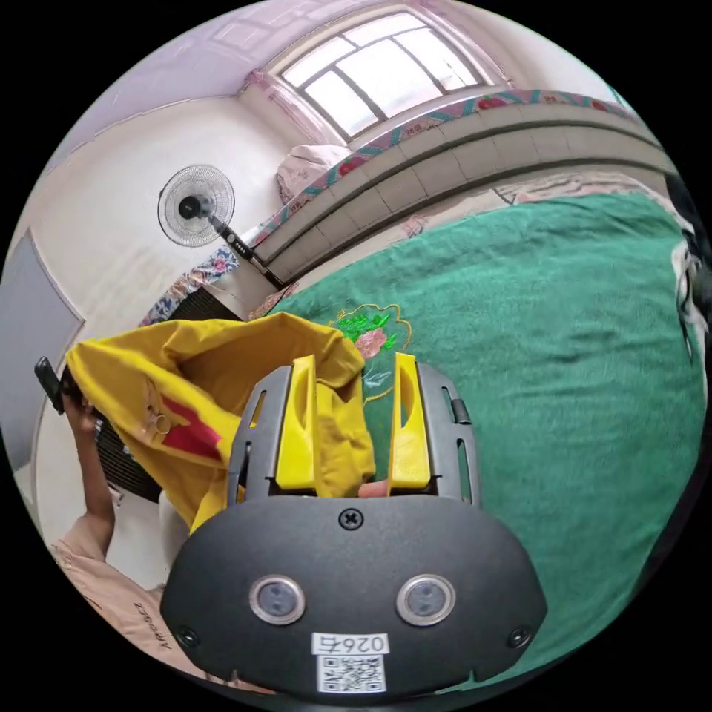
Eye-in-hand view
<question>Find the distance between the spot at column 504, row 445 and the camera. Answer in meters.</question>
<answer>~0.22 m</answer>
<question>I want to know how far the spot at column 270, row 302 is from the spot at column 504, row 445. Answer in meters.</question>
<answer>~1.57 m</answer>
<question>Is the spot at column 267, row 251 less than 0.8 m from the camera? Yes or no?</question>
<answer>no</answer>
